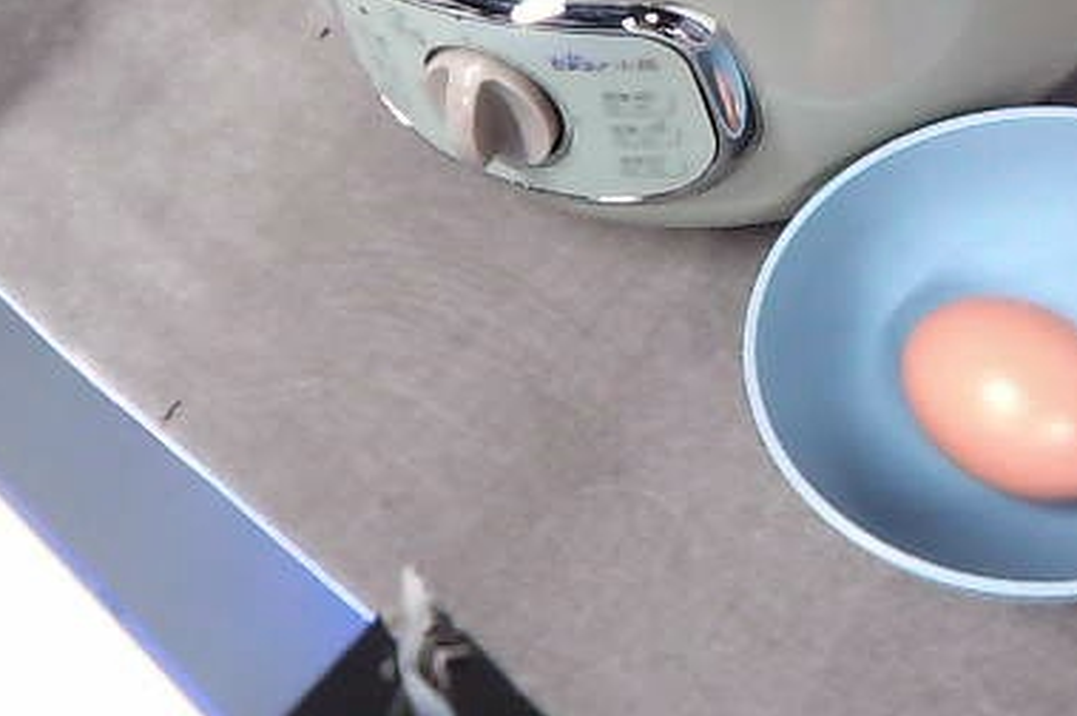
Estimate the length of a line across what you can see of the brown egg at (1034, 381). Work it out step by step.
True size ~ 4.1 cm
Edges: (976, 475), (1070, 325)
Size in pixels = sqrt((1070 - 976)**2 + (475 - 325)**2) = 177 px
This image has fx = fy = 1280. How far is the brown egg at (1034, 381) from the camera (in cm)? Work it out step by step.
Depth = focal length * true size / size in pixels = 1280 * 4.1 / 177 = 29.6 cm
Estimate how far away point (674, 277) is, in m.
0.39
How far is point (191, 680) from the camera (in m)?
0.39
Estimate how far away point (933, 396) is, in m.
0.32
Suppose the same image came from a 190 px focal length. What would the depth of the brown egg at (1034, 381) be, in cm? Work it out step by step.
Depth = focal length * true size / size in pixels = 190 * 4.1 / 177 = 4.4 cm
